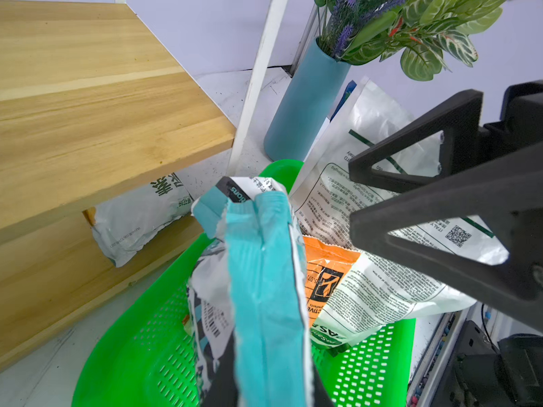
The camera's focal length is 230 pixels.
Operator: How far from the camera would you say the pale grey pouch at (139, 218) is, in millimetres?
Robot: 274 millimetres
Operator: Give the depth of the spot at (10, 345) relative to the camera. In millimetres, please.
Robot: 210 millimetres
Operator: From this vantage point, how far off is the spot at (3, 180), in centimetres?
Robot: 11.8 centimetres
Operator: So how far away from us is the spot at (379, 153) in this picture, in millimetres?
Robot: 149 millimetres
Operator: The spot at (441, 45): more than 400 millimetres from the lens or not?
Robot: no
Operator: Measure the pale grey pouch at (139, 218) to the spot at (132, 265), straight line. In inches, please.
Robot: 2.1 inches
